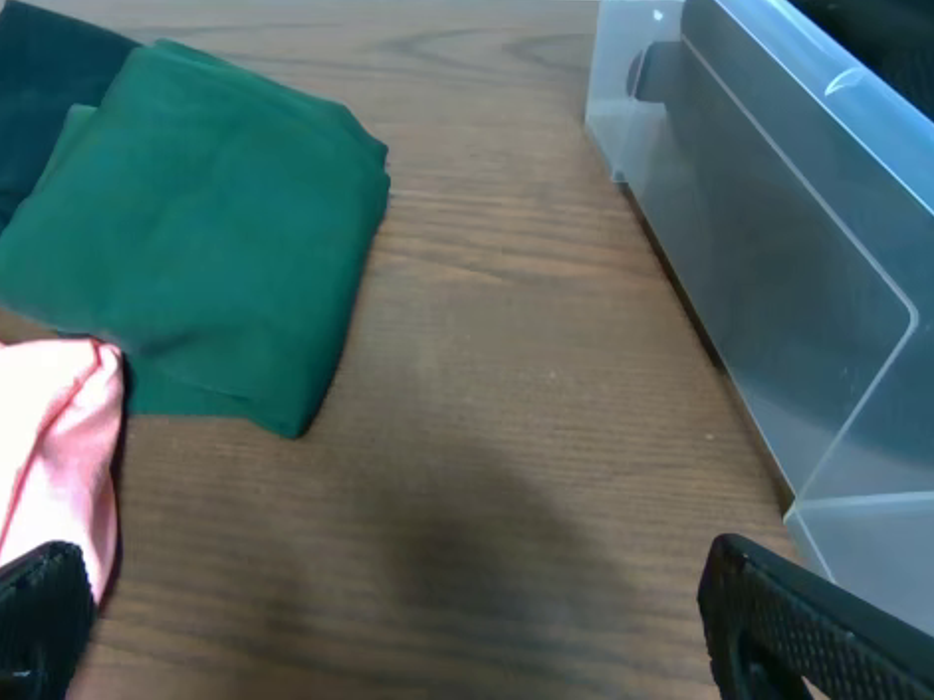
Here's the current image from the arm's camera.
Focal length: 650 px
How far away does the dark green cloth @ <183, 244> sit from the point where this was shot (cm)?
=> The depth is 23.8 centimeters.
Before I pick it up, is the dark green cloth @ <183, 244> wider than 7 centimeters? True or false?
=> true
